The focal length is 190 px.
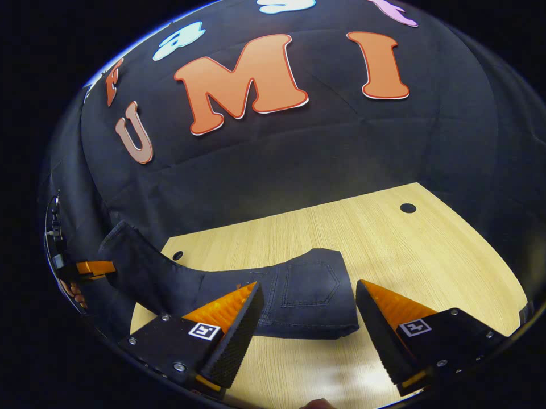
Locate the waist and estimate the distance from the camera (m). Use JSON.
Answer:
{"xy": [309, 329], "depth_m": 0.245}

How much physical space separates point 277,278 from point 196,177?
0.445 meters

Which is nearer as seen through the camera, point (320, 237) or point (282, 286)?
point (282, 286)

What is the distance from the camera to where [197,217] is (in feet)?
2.304

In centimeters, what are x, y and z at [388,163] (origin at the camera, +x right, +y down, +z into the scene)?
(36.8, -15.7, 49.1)

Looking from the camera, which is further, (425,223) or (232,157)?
(232,157)

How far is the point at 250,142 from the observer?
489mm

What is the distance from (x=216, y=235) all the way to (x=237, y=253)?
17.2 centimetres

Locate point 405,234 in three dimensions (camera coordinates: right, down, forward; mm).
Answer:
(334, 88, 371)

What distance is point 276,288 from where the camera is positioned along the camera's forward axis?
1.148 feet

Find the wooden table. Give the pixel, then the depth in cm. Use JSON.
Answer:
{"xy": [422, 255], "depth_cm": 29.7}

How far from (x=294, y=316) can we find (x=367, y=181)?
506 mm

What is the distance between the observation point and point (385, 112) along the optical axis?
0.380m

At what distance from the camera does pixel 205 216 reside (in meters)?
0.698

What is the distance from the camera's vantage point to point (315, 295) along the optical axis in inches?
11.63

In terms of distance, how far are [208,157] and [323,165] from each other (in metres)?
0.355

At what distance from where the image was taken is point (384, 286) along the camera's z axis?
28.4 centimetres

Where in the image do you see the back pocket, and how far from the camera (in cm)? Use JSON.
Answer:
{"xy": [309, 284], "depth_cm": 31.7}

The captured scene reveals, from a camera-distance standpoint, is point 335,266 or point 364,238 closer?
point 335,266

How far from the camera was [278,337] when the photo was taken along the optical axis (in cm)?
26.8
